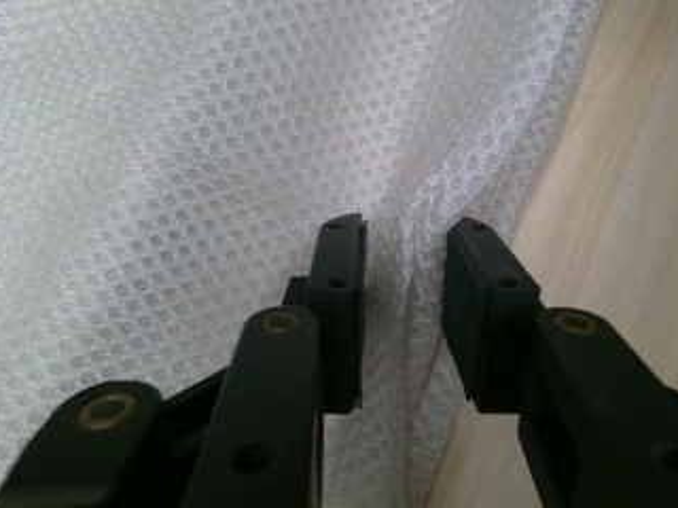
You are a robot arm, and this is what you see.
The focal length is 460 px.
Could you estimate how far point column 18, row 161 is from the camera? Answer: 11.9 cm
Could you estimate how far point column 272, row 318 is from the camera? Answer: 7.3 cm
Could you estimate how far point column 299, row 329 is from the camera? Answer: 7.0 cm
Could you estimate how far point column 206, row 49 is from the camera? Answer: 11.8 cm
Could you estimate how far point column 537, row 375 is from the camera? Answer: 6.8 cm
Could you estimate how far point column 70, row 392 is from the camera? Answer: 9.9 cm
